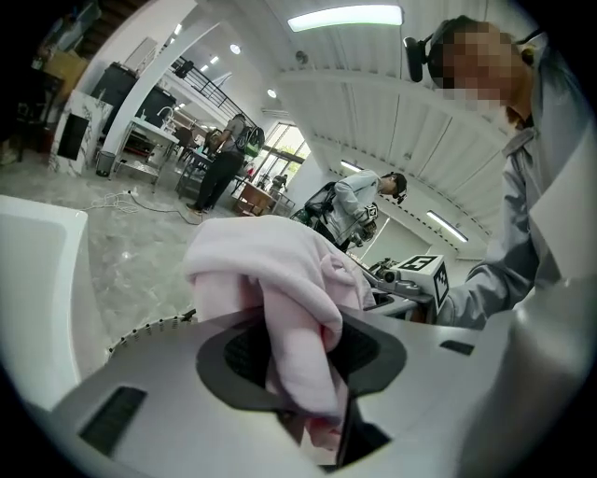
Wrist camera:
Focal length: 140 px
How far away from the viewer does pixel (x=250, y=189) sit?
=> I'd say 2906mm.
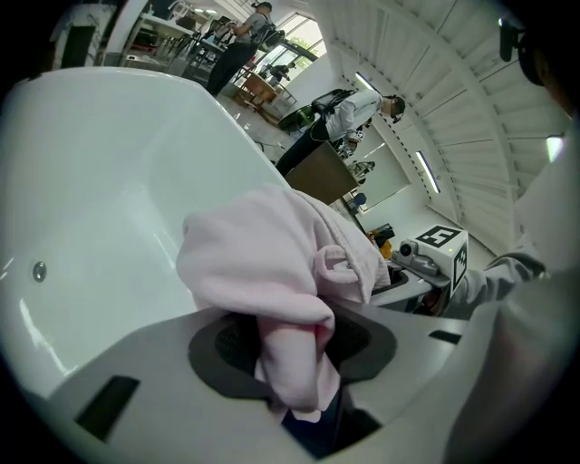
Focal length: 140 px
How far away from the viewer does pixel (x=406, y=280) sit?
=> I'd say 127mm.
